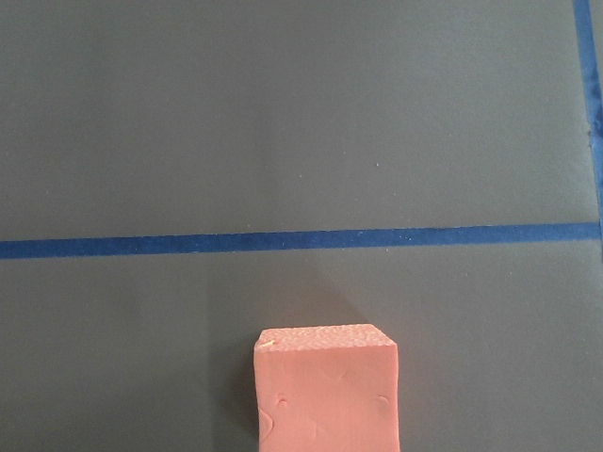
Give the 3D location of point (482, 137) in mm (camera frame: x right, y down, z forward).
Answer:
(103, -52, 249)

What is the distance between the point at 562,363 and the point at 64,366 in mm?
271

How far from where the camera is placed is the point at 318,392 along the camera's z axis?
17.7 cm

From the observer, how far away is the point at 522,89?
9.89 inches

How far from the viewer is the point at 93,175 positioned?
0.796 feet

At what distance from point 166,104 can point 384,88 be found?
0.124m

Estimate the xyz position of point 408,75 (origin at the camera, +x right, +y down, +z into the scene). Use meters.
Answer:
(0.061, -0.087, 0.250)

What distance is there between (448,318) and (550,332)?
2.25 inches

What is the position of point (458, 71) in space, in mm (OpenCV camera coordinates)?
(90, -90, 251)

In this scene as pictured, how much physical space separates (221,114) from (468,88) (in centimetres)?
14.2

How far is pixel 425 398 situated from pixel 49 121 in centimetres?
25.8

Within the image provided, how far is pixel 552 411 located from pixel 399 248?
12.2 cm

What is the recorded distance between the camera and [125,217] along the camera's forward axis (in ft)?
0.792

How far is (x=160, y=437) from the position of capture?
23.3 centimetres

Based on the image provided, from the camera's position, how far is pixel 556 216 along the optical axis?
246 mm

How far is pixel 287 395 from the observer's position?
177mm

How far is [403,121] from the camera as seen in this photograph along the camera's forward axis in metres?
0.248

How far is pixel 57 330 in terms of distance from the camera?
0.774 ft
